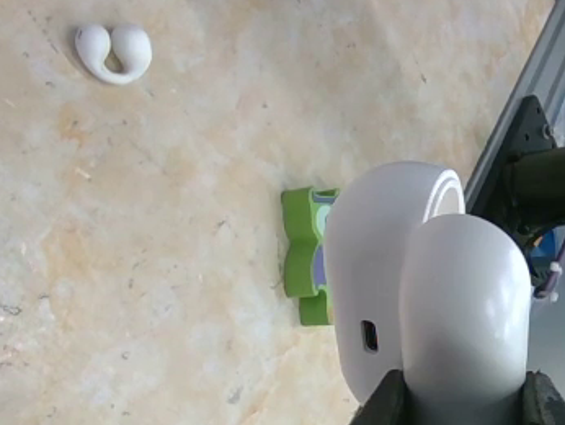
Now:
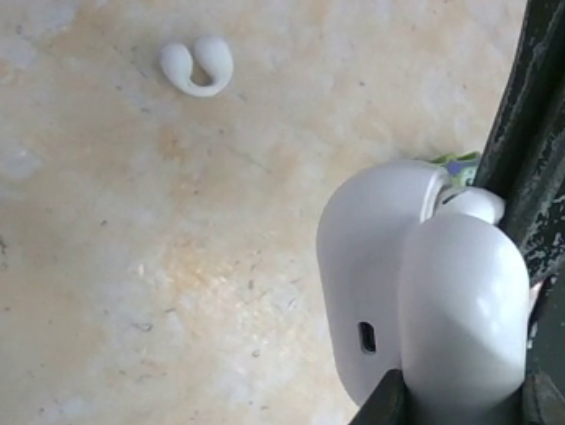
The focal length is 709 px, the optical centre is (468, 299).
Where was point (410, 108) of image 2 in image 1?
[305, 138]
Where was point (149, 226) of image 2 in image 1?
[35, 204]
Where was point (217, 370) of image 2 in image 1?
[83, 367]
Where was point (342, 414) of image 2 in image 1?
out of view
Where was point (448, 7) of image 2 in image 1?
[350, 52]
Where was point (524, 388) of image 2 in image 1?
on the gripper
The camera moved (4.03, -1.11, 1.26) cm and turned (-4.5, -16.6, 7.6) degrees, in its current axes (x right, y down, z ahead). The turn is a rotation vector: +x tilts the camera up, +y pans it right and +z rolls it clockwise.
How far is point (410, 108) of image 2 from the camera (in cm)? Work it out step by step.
In image 1: (305, 138)
Lens distortion: small
Corrected for the turn = (305, 138) rotated by (4.5, 16.6, -7.6) degrees = (488, 93)
Shift in x = 488 - 410 = 78 px
Pixels from centre = 488 - 468 = 20 px
Depth = (focal length * move right - pixels from centre * move ahead) / shift = (709 * 4.03 - 20 * 1.26) / 78 = (2857.27 - 25.2) / 78 = 2832.07 / 78 = 36.3 cm
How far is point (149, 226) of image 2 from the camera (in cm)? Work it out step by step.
In image 1: (35, 204)
Lens distortion: small
Corrected for the turn = (35, 204) rotated by (4.5, 16.6, -7.6) degrees = (267, 201)
Shift in x = 267 - 149 = 118 px
Pixels from centre = 267 - 468 = -201 px
Depth = (focal length * move right - pixels from centre * move ahead) / shift = (709 * 4.03 - (-201) * 1.26) / 118 = (2857.27 - (-253.26)) / 118 = 3110.53 / 118 = 26.4 cm
